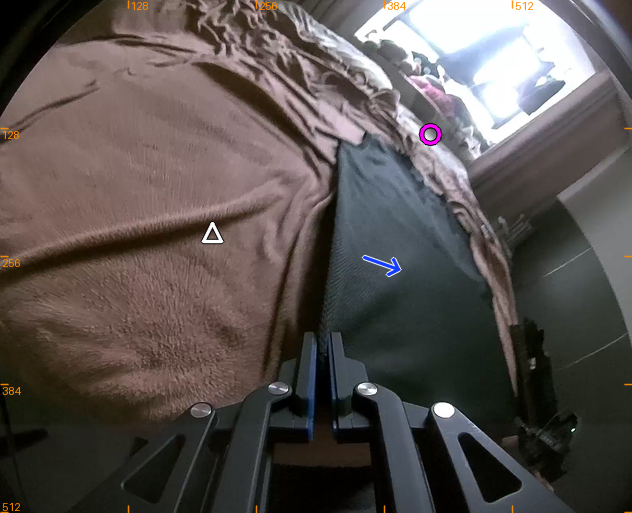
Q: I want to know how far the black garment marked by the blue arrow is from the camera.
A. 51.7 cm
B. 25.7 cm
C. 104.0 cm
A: B.
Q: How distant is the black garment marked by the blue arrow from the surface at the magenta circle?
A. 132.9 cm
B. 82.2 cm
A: A.
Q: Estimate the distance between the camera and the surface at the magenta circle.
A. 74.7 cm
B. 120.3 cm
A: B.
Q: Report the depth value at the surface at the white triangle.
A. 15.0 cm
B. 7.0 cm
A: A.
